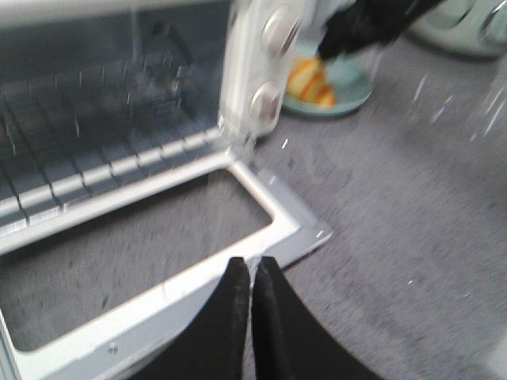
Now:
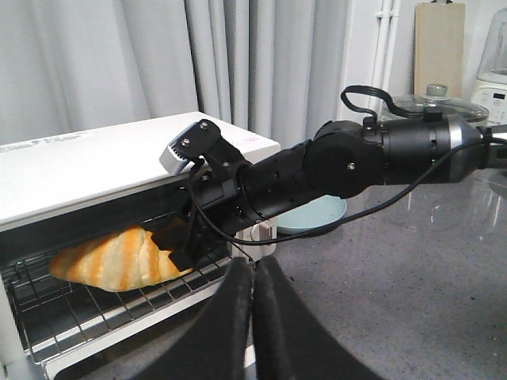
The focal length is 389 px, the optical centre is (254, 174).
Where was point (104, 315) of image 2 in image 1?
[56, 187]
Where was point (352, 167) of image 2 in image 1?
moved
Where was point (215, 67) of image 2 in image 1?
out of view
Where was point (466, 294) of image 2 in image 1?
[481, 198]
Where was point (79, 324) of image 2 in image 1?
[22, 196]
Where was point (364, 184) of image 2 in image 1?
moved
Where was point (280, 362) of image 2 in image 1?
on the gripper
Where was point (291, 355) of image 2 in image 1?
on the gripper
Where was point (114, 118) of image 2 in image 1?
out of view
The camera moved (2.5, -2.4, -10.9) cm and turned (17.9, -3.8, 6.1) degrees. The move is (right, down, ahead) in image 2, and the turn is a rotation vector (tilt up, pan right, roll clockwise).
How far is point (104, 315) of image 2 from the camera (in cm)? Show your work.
In image 1: (56, 187)
Lens distortion: small
With the camera's turn undone = (56, 187) rotated by (-17.9, 3.8, -6.1) degrees = (84, 333)
Parallax in x = 84 − 104 = -20 px
Pixels from centre = 84 − 254 = -170 px
Depth = (focal length × move right − pixels from centre × move ahead) ÷ parallax = (389 × 2.5 − (-170) × (-10.9)) ÷ (-20) = (972.5 − 1853) ÷ (-20) = -880.5 ÷ (-20) = 44.0 cm
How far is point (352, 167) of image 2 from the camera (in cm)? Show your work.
In image 1: it moved, so can't triangulate
Estimated depth ≈ 30.6 cm
